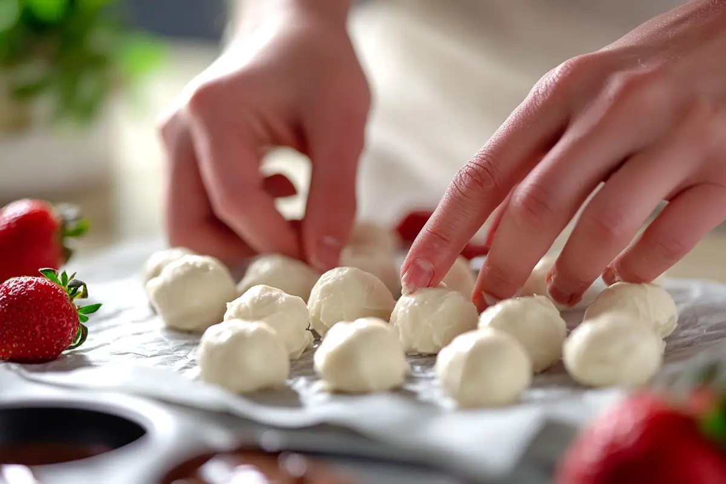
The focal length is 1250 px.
camera-to-white dough ball located at (x=612, y=352) distance: 38 cm.
true width of the white dough ball located at (x=612, y=352): 3 cm.
